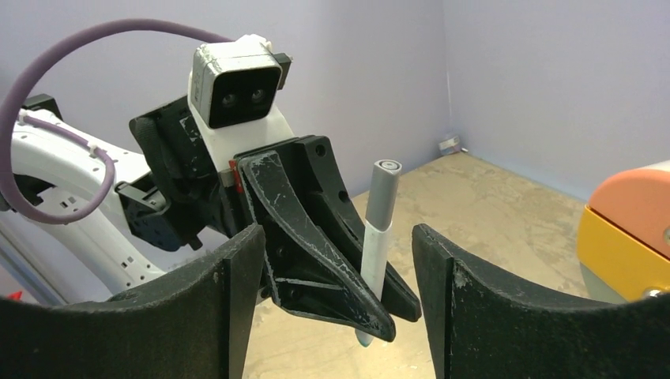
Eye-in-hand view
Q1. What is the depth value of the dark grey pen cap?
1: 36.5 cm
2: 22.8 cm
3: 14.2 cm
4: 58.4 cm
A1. 3

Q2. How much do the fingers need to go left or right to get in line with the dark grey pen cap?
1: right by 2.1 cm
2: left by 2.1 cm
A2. 1

